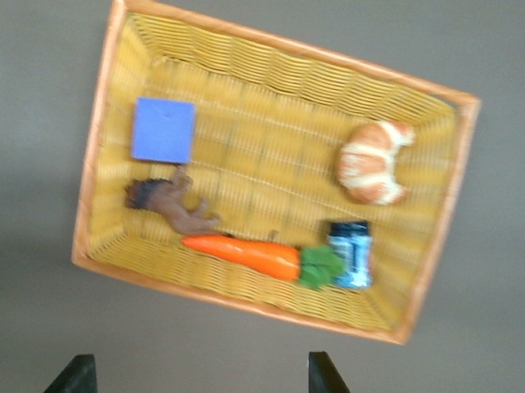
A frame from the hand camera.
1. How far must the jaws travel forward to reach the level of the yellow basket @ <235, 56> in inches?
9.9 inches
2. Move the jaws to point at the yellow basket @ <235, 56>: how far each way in inches?
right 0.8 inches, up 8.5 inches
